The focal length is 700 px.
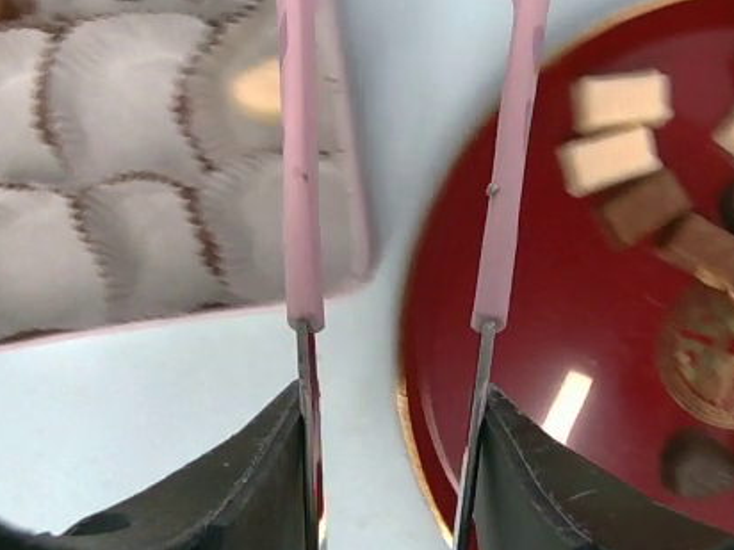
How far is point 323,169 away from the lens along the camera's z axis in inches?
11.32

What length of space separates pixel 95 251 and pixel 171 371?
0.213 feet

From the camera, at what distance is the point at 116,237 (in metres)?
0.303

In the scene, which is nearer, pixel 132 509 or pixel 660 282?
pixel 132 509

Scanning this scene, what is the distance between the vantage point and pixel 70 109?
0.297 meters

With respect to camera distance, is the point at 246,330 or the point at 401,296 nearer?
the point at 401,296

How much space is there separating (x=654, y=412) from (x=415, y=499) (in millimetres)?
114

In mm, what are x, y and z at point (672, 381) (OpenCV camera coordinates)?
(135, 47, 300)

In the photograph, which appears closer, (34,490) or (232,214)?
(232,214)

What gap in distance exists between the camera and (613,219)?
28.6 centimetres

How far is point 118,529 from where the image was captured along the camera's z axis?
71 millimetres

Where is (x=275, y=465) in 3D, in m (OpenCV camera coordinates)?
(-0.013, 0.027, 0.097)

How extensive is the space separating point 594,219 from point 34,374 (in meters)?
0.263

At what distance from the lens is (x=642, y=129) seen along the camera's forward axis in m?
0.285

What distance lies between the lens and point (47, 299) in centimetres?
31.4

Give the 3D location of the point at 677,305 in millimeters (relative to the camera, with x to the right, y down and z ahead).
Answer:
(137, 13, 299)

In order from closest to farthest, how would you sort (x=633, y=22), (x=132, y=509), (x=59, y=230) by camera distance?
(x=132, y=509) < (x=633, y=22) < (x=59, y=230)

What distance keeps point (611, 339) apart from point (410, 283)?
0.095 m

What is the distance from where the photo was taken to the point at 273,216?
0.308 metres

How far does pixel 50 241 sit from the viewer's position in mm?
316

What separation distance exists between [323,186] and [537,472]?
0.699 ft

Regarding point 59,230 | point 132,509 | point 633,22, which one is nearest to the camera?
point 132,509

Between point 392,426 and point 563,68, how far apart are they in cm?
17.0
